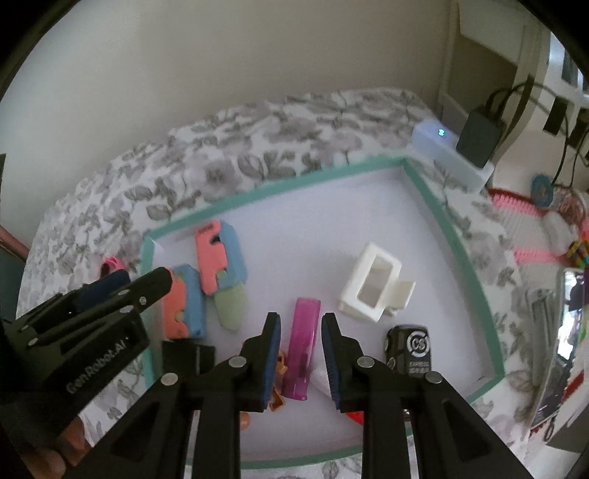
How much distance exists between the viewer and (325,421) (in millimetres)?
142

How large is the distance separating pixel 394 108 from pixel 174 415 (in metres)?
0.427

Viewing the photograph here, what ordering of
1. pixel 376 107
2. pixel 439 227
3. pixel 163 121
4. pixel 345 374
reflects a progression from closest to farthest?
pixel 345 374
pixel 439 227
pixel 376 107
pixel 163 121

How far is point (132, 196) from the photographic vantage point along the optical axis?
0.905ft

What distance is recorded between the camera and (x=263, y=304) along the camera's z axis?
18.7 centimetres

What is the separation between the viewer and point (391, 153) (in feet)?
0.797

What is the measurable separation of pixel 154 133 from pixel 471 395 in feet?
2.212

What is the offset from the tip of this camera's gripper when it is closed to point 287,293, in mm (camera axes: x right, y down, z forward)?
(-11, -8, 59)

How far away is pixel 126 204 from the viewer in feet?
0.914

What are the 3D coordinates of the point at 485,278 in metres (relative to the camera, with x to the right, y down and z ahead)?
(0.185, 0.018, 0.167)

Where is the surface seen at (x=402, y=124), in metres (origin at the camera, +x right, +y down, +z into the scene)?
(0.155, -0.200, 0.267)

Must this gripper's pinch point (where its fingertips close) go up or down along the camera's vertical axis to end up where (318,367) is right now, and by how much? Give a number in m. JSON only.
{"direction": "down", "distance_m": 0.044}

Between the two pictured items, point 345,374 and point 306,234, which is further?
point 306,234

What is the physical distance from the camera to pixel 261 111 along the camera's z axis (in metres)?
0.322

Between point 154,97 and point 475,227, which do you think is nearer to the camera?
point 475,227

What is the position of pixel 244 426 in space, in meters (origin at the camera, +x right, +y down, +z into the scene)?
(-0.038, 0.119, 0.126)

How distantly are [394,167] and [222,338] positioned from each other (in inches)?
9.27

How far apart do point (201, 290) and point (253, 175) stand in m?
0.147

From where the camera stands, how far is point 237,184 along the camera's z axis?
9.99 inches

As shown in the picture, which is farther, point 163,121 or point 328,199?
point 163,121

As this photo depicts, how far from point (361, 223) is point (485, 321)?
0.477 feet

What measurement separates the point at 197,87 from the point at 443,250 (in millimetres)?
496

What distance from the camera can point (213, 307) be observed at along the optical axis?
19.1 cm

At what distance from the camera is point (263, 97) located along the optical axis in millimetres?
367

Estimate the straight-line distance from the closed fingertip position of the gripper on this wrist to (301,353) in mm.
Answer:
45

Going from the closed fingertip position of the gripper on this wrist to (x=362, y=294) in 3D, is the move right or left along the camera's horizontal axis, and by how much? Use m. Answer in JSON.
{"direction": "right", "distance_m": 0.045}

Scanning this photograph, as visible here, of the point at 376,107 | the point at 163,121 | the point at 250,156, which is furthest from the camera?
the point at 163,121
